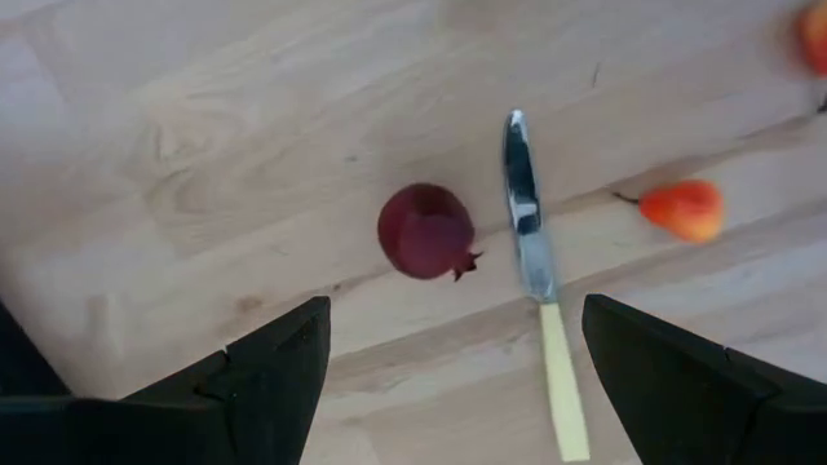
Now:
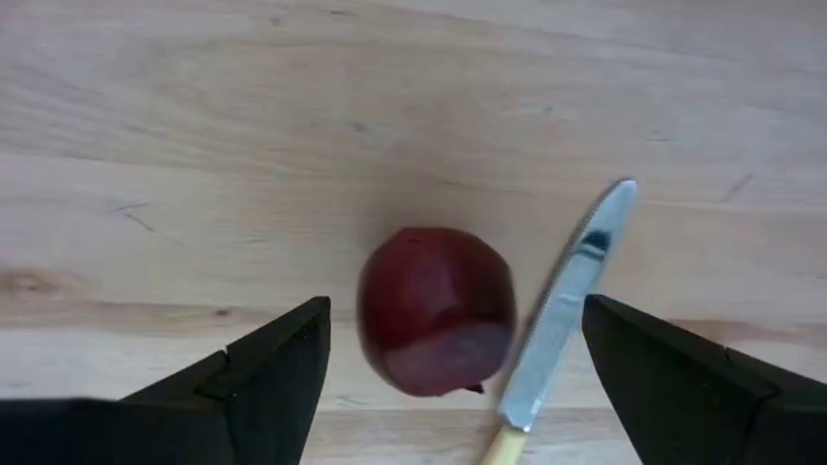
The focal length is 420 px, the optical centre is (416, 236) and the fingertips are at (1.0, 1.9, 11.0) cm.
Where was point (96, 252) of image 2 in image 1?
[271, 276]
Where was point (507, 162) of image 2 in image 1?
[438, 135]
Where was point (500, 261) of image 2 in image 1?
[444, 190]
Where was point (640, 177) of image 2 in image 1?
[524, 103]
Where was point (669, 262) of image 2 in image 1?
[587, 143]
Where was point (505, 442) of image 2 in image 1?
[544, 314]
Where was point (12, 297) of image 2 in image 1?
[246, 314]
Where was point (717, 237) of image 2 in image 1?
[611, 110]
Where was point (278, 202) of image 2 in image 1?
[336, 213]
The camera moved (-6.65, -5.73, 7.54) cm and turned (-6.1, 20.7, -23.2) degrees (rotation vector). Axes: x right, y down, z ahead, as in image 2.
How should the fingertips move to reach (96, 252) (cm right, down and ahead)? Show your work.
In image 1: (271, 276)
Lens distortion: small
Corrected for the turn = (271, 276) rotated by (6.1, -20.7, 23.2) degrees = (75, 126)
Parallax in y = 126 - 252 = -126 px
Pixels from centre = 126 - 236 = -110 px
Depth = (focal length × move down - pixels from centre × move ahead) / parallax = (420 × (-5.73) - (-110) × 7.54) / (-126) = (-2406.6 - (-829.4)) / (-126) = -1577.2 / (-126) = 12.5 cm
Right of the camera ≈ -9.7 cm
Down from the camera ≈ 0.5 cm
From the fingertips = (right, down, depth) - fingertips = (-9.7, 0.5, 12.5) - (1.0, 1.9, 11.0) = (-10.7, -1.4, 1.5) cm
If I closed now, would that point be between the fingertips? no
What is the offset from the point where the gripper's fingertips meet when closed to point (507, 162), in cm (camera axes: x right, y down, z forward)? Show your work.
In image 1: (438, 135)
Lens distortion: small
Corrected for the turn = (438, 135) rotated by (6.1, -20.7, 23.2) degrees = (336, 70)
Parallax in x = 336 - 507 = -171 px
Pixels from centre = 336 - 416 = -80 px
Depth = (focal length × move right - pixels from centre × move ahead) / parallax = (420 × (-6.65) - (-80) × 7.54) / (-171) = (-2793 - (-603.2)) / (-171) = -2189.8 / (-171) = 12.8 cm
Right of the camera = (x - centre x) × depth / focal length = (507 - 416) × 12.8 / 420 = 2.8 cm
Down from the camera = (y - centre y) × depth / focal length = (162 - 236) × 12.8 / 420 = -2.3 cm
From the fingertips = (right, down, depth) - fingertips = (2.8, -2.3, 12.8) - (1.0, 1.9, 11.0) = (1.8, -4.2, 1.8) cm
If I closed now, would that point be between the fingertips? no
